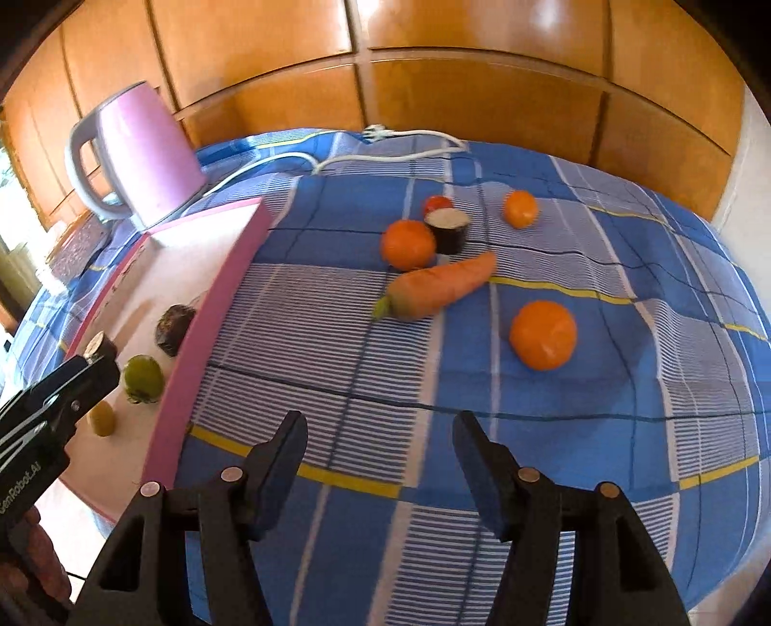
If I poke the right side of the carrot, as seen in the image, does it move closer to the orange located at (544, 333)? no
A person stands across from the camera looking straight at it. To that person, is the dark wrinkled fruit located at (172, 327) on the right or left side of the carrot? right
If the photo were cut vertically halfway between the orange located at (544, 333) and the dark wrinkled fruit located at (172, 327), would the orange located at (544, 333) be on the right or left piece? right
To hold on to the green fruit located at (143, 381) for as long as possible while panning, which way should the camera go, left or right? left
